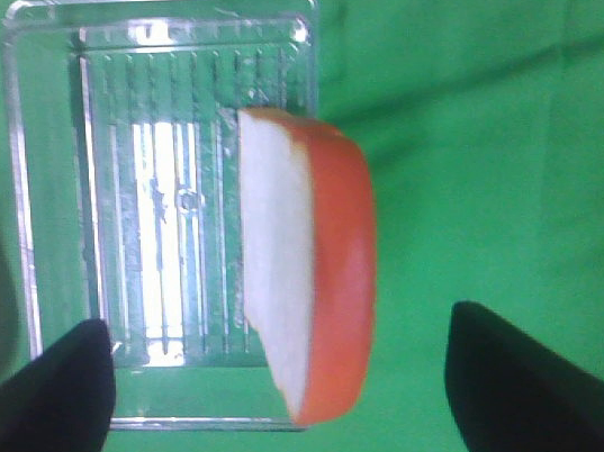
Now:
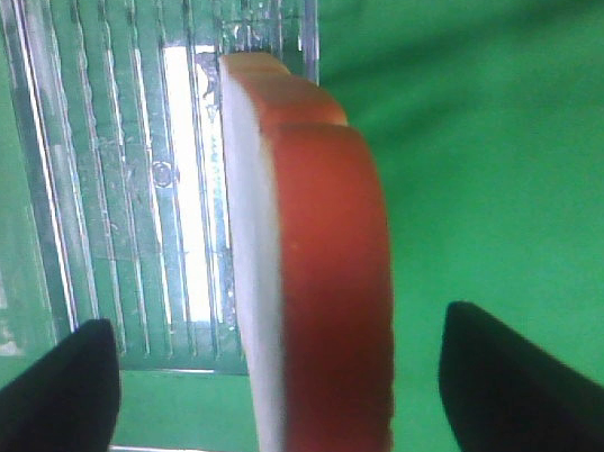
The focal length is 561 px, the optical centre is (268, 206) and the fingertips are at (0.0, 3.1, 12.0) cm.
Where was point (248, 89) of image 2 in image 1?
[274, 120]
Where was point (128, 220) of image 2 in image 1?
[157, 238]
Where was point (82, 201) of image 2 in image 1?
[121, 223]
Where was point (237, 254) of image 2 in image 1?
[251, 255]
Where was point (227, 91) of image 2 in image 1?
[249, 130]
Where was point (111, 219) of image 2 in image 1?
[144, 238]
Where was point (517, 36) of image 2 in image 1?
[453, 97]
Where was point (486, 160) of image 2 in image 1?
[436, 186]
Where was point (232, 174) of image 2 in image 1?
[248, 193]
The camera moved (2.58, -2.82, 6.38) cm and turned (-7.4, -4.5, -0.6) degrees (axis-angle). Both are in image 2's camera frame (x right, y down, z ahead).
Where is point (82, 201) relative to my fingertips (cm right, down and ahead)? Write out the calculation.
Match in image 1: (121, 223)
Lens distortion: small
With the camera's turn undone = (121, 223) rotated by (7.4, 4.5, 0.6) degrees = (167, 149)
Shift in x = 167 − 82 = 85 px
Pixels from centre = 167 − 268 = -101 px
Depth = (focal length × move right − pixels from centre × move ahead) ÷ shift = (561 × 2.58 − (-101) × 6.38) ÷ 85 = (1447.38 − (-644.38)) ÷ 85 = 2091.76 ÷ 85 = 24.6 cm
Right of the camera = (x − centre x) × depth ÷ focal length = (82 − 268) × 24.6 ÷ 561 = -8.2 cm
Down from the camera = (y − centre y) × depth ÷ focal length = (201 − 206) × 24.6 ÷ 561 = -0.2 cm
From the fingertips = (right, down, depth) − fingertips = (-8.2, -0.2, 24.6) − (0.0, 3.1, 12.0) = (-8.2, -3.3, 12.6) cm
Would closing now pinch that exact spot? no
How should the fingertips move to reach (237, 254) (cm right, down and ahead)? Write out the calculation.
Match in image 1: (251, 255)
Lens distortion: small
With the camera's turn undone = (251, 255) rotated by (7.4, 4.5, 0.6) degrees = (295, 182)
Shift in y = 182 − 254 = -72 px
Pixels from centre = 182 − 206 = -24 px
Depth = (focal length × move down − pixels from centre × move ahead) ÷ shift = (561 × (-2.82) − (-24) × 6.38) ÷ (-72) = (-1582.02 − (-153.12)) ÷ (-72) = -1428.9 ÷ (-72) = 19.8 cm
Right of the camera = (x − centre x) × depth ÷ focal length = (237 − 268) × 19.8 ÷ 561 = -1.1 cm
Down from the camera = (y − centre y) × depth ÷ focal length = (254 − 206) × 19.8 ÷ 561 = 1.7 cm
From the fingertips = (right, down, depth) − fingertips = (-1.1, 1.7, 19.8) − (0.0, 3.1, 12.0) = (-1.1, -1.4, 7.8) cm
Would closing now pinch that exact spot? no
